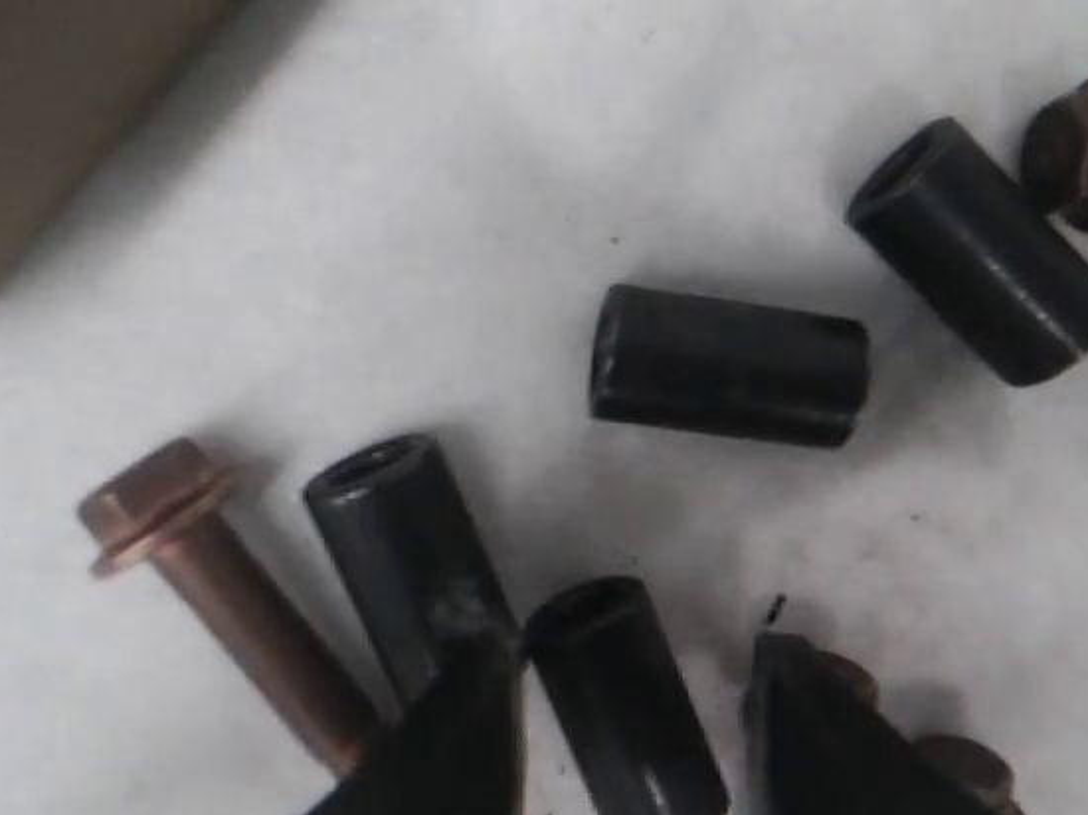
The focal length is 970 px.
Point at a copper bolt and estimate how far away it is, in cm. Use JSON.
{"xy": [157, 515], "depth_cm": 11.7}
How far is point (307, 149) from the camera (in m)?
0.124
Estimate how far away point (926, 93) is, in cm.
13.7
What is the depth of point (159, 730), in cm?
13.1
